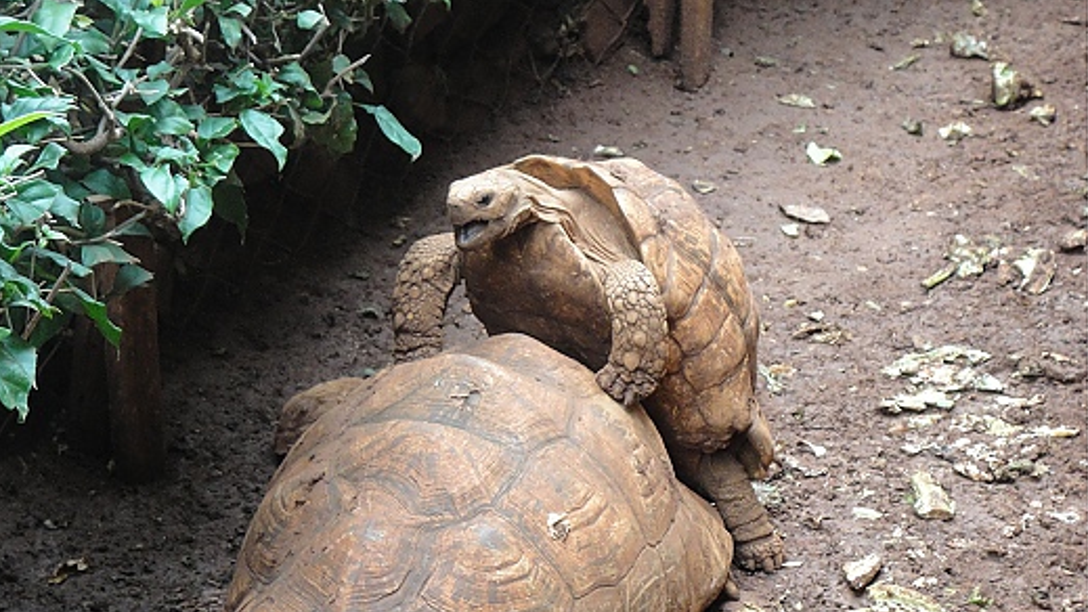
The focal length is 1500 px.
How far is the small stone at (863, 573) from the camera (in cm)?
398.0
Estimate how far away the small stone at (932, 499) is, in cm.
428.9
